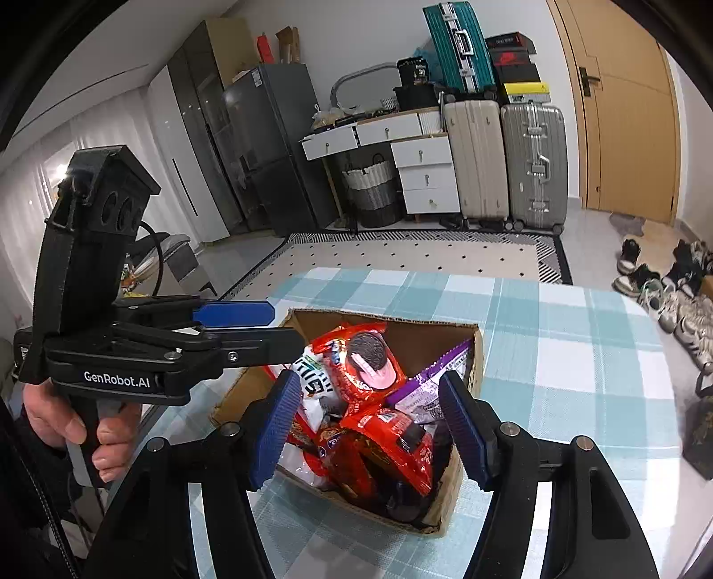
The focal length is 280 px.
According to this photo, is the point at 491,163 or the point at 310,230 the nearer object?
the point at 491,163

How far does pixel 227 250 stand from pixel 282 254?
1.05 meters

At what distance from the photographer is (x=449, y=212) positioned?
1.55 m

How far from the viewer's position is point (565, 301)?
1.054ft

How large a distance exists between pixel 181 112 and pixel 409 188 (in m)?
2.52

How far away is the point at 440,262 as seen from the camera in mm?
1314

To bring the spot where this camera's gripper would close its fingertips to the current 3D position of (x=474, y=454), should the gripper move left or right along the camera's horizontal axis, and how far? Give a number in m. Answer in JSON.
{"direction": "right", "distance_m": 0.033}

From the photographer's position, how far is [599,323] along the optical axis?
0.890 ft

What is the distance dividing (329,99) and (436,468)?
7.685 feet

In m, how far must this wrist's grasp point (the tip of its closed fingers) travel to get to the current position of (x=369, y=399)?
0.05

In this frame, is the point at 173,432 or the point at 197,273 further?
the point at 197,273

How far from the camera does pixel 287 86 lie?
4.715ft

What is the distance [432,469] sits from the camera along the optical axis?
0.14 metres

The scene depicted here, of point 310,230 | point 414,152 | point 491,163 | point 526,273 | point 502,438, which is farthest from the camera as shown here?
point 310,230

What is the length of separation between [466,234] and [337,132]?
1005 mm

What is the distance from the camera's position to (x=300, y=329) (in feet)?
0.97

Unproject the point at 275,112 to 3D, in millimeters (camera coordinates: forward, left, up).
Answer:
(1454, 649, 1356)

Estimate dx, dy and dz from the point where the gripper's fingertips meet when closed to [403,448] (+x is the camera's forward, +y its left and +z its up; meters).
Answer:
(0.014, -0.019, -0.044)

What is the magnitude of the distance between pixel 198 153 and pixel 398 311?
285.7 cm

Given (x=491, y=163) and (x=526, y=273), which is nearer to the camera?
(x=526, y=273)

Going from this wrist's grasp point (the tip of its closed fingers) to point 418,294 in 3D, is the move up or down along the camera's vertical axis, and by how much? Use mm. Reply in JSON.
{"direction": "up", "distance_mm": 60}

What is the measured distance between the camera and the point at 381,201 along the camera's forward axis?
1729mm

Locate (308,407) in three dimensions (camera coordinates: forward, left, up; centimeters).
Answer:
(19.1, 4.5, -7.3)

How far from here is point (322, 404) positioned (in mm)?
197

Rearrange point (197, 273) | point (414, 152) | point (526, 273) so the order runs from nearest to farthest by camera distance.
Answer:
1. point (526, 273)
2. point (414, 152)
3. point (197, 273)

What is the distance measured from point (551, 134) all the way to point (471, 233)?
764 mm

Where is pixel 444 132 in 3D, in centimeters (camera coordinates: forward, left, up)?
(123.9, -41.2, 97.0)
